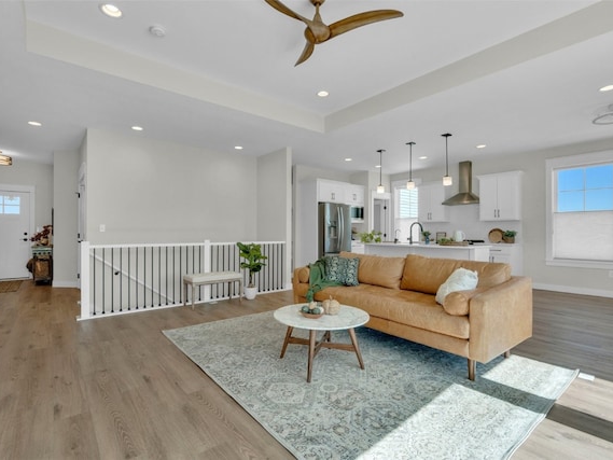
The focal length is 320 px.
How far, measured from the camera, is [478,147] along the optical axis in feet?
20.1

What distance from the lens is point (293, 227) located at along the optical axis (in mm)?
7532

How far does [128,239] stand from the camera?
5.32 metres

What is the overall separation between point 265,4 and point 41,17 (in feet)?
6.57

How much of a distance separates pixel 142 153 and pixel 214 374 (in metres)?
4.35

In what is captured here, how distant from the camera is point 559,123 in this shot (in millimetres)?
4839

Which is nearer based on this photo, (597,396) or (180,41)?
(597,396)

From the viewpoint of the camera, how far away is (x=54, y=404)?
6.80ft

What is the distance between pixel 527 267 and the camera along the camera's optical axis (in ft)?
21.9

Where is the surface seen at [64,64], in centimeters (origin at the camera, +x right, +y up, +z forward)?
(-232, 159, 295)

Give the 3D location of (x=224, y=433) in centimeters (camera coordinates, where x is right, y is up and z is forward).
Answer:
(-48, -119, 184)

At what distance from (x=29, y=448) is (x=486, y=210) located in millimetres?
7762

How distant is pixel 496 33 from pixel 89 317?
5.60 m

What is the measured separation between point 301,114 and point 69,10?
2.94 metres

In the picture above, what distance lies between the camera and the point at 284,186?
20.0ft

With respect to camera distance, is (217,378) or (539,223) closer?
(217,378)

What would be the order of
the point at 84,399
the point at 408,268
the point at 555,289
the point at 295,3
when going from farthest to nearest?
the point at 555,289 → the point at 408,268 → the point at 295,3 → the point at 84,399

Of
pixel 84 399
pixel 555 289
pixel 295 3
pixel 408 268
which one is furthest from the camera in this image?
pixel 555 289

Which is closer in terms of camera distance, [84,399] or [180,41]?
[84,399]

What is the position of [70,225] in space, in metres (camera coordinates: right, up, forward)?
(-4.96, 0.09, 6.48)

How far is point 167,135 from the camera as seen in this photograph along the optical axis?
529 centimetres

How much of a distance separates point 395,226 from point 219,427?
25.2 ft

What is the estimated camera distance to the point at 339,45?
3.14 meters
